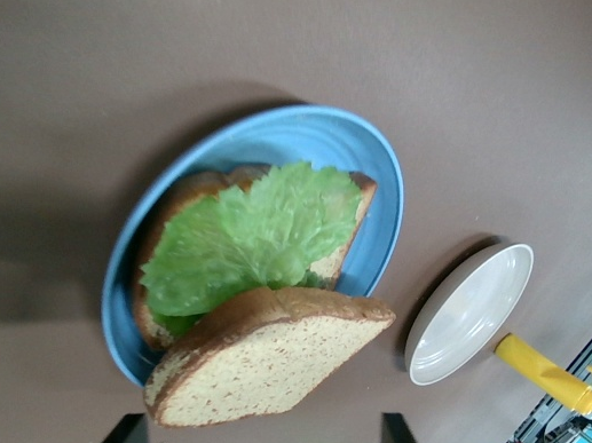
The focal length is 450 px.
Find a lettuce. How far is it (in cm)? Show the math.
Pixel: (237, 242)
Endpoints: (141, 266), (356, 208)
Span in pixels = √((356 − 141)² + (266 − 208)²) = 223 px
True span ≈ 10.4 cm
Distance = focal length × true span / span in pixels = 450 × 10.4 / 223 = 21.0 cm
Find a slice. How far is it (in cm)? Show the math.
Pixel: (262, 350)
Endpoints: (172, 426), (331, 292)
Span in pixels = √((331 − 172)² + (426 − 292)²) = 208 px
True span ≈ 11.1 cm
Distance = focal length × true span / span in pixels = 450 × 11.1 / 208 = 24.0 cm
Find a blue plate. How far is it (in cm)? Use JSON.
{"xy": [329, 136], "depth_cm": 24.8}
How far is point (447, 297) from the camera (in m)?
0.43
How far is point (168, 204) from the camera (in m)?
0.19
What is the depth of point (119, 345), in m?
0.23
